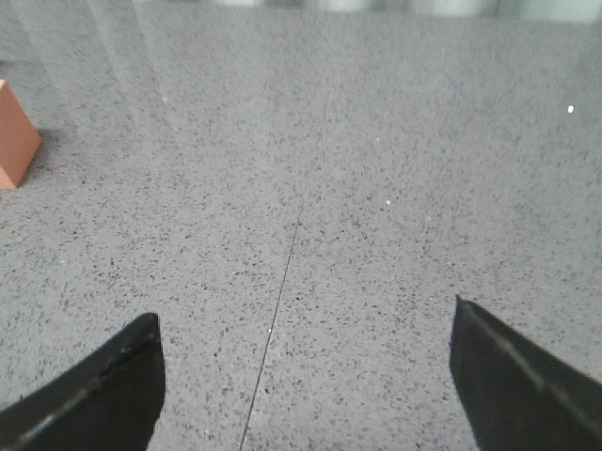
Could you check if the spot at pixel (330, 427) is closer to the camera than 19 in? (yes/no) Yes
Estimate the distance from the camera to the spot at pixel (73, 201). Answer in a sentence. I'd estimate 14.2 in.
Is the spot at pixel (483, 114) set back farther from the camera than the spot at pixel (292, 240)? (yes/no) Yes
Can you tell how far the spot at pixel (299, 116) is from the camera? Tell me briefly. Roughly 16.7 in.
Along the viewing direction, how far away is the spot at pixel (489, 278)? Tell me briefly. About 11.9 in from the camera.
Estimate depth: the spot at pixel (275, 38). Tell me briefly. Estimated at 20.6 in.
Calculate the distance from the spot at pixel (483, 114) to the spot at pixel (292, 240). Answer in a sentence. It comes to 8.8 in.
